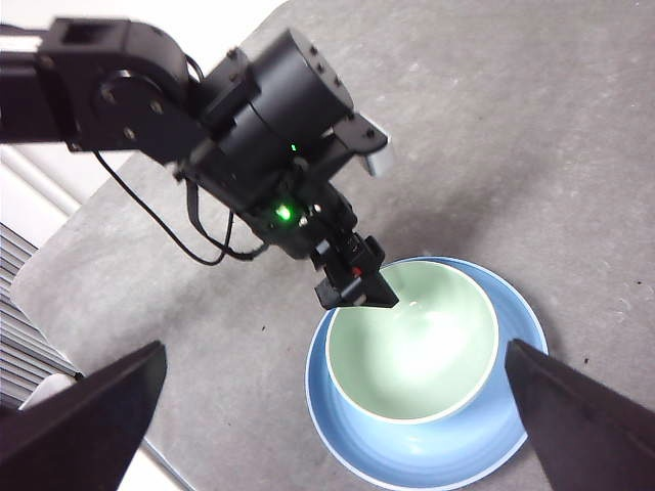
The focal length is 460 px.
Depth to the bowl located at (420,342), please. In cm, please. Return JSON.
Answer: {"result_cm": 40.3}
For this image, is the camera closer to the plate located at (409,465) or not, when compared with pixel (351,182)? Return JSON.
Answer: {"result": true}
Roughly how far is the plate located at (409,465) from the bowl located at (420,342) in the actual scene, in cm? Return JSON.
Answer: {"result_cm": 9.9}
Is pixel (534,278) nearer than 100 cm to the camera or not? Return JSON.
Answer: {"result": true}
